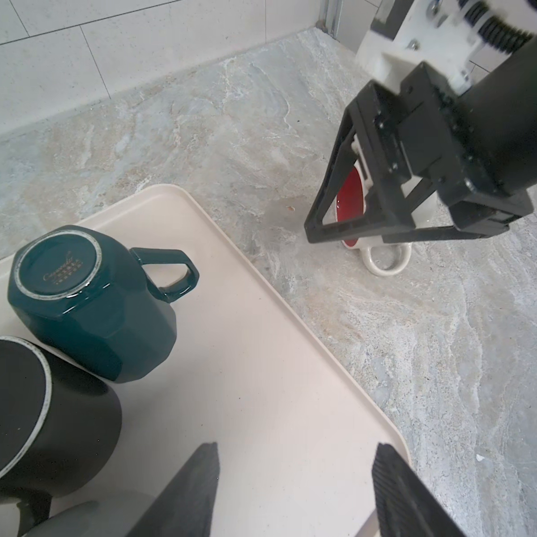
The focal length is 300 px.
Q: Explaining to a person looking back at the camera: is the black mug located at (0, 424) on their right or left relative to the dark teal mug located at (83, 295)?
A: right
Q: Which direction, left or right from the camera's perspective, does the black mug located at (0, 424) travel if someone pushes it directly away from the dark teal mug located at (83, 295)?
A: left
